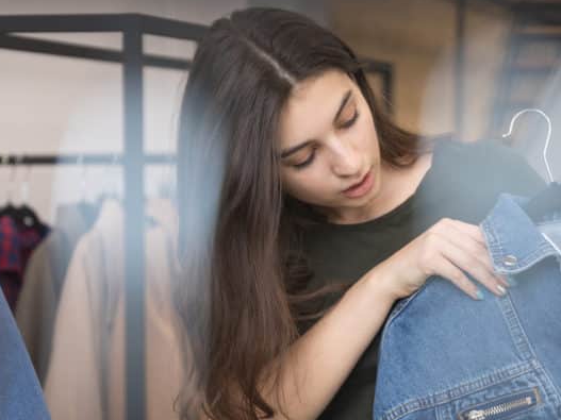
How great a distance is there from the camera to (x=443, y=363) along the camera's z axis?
87cm

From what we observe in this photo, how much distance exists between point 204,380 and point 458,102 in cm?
154

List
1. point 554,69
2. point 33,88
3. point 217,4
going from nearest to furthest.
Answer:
point 217,4 < point 554,69 < point 33,88

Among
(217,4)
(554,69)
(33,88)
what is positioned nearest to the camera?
(217,4)

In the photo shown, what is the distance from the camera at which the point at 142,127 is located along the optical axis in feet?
4.56

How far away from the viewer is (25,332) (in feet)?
5.87

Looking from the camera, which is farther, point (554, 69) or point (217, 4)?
point (554, 69)

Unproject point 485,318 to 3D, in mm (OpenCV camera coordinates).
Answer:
(209, 111, 868)

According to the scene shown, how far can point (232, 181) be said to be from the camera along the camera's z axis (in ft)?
3.21

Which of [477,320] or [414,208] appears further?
[414,208]

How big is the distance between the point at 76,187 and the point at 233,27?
1.68 metres

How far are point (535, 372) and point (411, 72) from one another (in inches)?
65.5

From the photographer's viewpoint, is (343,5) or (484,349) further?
(343,5)

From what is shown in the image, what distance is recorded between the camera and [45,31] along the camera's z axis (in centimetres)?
126

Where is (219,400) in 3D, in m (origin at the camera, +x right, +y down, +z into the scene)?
(-0.07, 0.22, 1.04)

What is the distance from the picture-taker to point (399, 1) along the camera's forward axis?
2.06 meters

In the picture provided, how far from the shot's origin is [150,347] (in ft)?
5.70

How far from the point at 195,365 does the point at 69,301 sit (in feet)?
2.32

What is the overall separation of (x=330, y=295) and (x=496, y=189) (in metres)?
0.25

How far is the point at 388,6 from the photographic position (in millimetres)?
2104

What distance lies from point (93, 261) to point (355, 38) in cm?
97

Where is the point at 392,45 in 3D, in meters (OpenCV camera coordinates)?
(0.31, -0.46, 2.37)

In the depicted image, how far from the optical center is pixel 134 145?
1.42 meters
